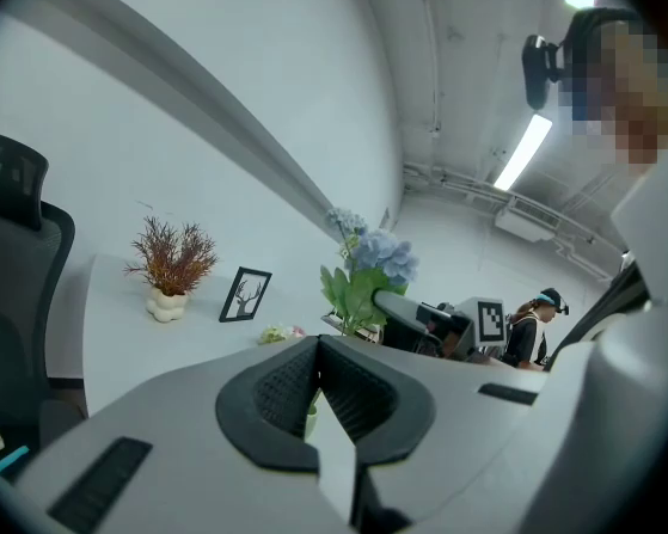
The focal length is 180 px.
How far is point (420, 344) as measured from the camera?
8.40 inches

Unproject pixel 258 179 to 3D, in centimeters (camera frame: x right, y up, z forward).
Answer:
(-39.3, 45.9, 83.2)

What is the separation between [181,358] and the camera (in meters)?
0.300

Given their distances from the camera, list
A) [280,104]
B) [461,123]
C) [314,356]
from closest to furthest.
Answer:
[314,356], [280,104], [461,123]

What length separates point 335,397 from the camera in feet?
0.306

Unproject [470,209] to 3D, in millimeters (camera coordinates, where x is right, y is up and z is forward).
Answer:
(2561, 1016, 2862)

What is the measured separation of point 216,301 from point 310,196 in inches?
37.33

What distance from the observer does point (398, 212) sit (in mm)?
3322

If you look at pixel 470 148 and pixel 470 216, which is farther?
pixel 470 216

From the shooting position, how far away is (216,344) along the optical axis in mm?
417

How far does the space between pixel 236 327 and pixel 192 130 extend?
2.515 feet

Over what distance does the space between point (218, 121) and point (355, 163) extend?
1.068m

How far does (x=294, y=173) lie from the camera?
3.153 ft

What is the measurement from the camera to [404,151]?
232.4 centimetres

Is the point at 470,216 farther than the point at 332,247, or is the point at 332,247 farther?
the point at 470,216

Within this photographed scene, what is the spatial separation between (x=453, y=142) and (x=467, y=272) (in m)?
2.074

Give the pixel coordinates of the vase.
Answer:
[311,417]

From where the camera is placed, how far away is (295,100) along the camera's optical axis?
0.630 m
